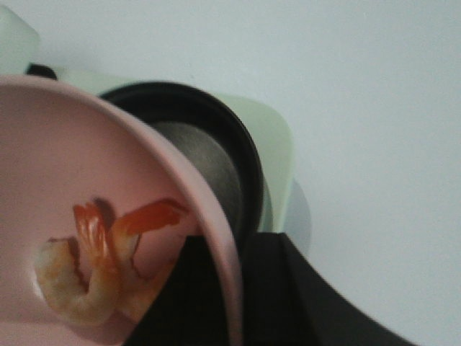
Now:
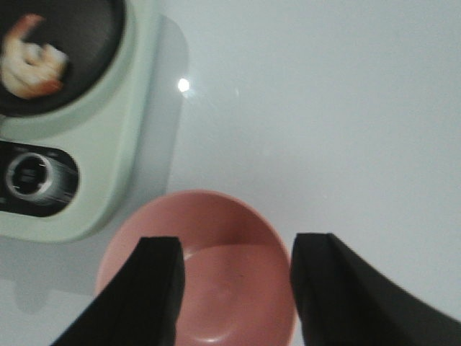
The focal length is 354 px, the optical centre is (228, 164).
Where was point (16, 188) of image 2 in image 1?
out of view
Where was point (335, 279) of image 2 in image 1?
on the gripper
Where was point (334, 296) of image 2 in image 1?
on the gripper
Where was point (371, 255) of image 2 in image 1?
out of view
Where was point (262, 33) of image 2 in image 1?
[405, 201]
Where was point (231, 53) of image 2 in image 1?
[365, 224]
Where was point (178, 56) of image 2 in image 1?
[297, 220]
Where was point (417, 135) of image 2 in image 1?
out of view
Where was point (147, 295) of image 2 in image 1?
on the gripper
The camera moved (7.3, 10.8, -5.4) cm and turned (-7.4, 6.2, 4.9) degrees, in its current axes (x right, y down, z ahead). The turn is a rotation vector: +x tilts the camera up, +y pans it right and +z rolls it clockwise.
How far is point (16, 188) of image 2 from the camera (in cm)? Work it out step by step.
In image 1: out of view, so can't triangulate
Depth ≈ 23.6 cm
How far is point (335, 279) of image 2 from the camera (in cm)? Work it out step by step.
In image 1: it moves with the camera, so can't triangulate
Depth ≈ 8.8 cm
